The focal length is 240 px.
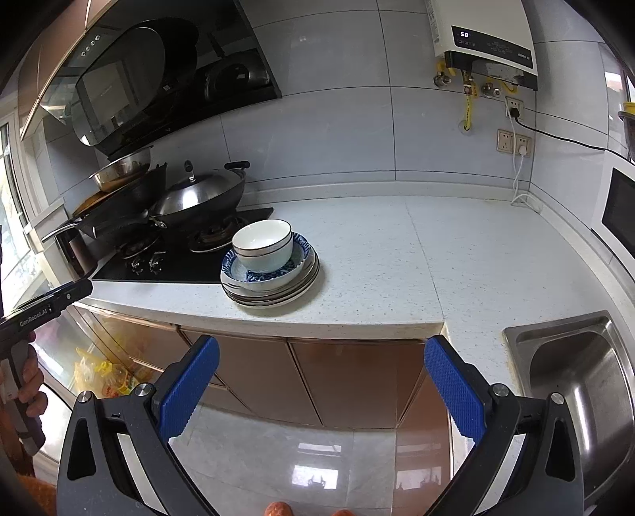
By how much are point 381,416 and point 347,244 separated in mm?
603

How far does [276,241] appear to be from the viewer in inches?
16.37

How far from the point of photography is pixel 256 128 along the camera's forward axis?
2.359 feet

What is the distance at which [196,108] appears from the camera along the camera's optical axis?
0.626 metres

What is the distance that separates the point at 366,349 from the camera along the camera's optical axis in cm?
43.6

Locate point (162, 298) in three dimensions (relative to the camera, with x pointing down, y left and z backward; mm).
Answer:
(76, 375, -502)

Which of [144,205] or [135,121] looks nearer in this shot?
[135,121]

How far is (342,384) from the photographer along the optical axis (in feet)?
1.825

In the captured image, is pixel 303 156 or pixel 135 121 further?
pixel 303 156

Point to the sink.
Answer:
(576,369)

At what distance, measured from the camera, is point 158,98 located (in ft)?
1.385

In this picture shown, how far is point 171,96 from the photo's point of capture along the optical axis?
586 mm

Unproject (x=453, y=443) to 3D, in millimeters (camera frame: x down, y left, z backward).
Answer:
(234, -180, -221)

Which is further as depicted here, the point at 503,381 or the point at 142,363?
the point at 142,363

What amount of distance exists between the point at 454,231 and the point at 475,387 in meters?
0.609

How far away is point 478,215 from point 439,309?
0.449 meters

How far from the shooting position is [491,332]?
12.45 inches

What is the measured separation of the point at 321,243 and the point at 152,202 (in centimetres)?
59.6
